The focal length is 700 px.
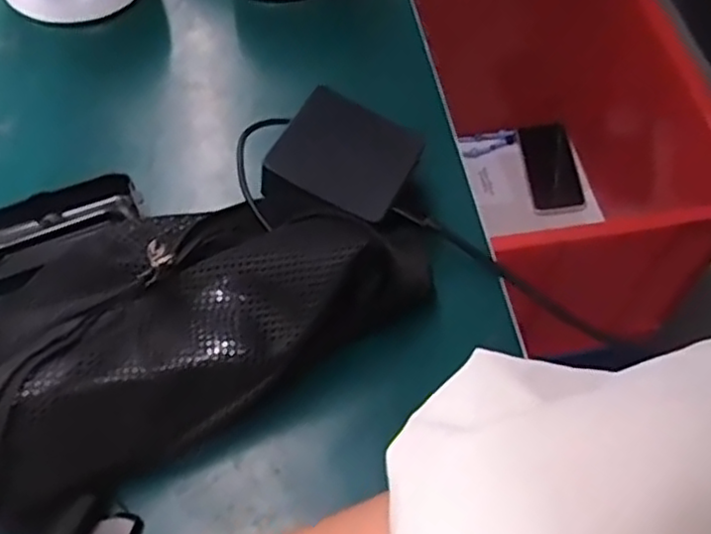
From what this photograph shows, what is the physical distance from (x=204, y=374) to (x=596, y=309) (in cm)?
66.1

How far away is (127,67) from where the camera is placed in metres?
0.584

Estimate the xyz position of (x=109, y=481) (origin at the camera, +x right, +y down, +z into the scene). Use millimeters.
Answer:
(-126, 110, 350)

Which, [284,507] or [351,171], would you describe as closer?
[284,507]

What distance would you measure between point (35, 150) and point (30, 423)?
0.262 meters

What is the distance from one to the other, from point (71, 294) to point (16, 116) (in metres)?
0.241

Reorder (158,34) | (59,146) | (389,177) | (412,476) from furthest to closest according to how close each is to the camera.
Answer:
(158,34) → (59,146) → (389,177) → (412,476)

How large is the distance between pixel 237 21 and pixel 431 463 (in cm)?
46.5

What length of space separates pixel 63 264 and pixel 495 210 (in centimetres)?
78.1

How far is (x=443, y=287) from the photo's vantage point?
1.350 ft

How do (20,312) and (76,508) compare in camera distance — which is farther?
(20,312)

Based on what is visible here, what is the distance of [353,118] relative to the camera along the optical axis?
0.426 meters

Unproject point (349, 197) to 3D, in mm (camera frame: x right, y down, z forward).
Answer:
(-3, -40, 405)

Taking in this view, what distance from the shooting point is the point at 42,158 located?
0.520m

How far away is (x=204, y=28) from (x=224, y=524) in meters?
0.408

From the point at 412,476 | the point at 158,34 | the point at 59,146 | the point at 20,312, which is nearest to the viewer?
the point at 412,476

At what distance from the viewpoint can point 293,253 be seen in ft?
1.149

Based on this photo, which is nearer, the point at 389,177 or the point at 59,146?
the point at 389,177

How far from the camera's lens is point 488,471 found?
0.636 ft

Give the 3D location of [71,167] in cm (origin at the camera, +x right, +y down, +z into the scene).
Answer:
(-21.1, -7.3, 52.7)

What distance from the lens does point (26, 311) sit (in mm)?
356

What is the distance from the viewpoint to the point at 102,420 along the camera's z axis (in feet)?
1.129

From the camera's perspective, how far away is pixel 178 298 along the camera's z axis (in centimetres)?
34.8
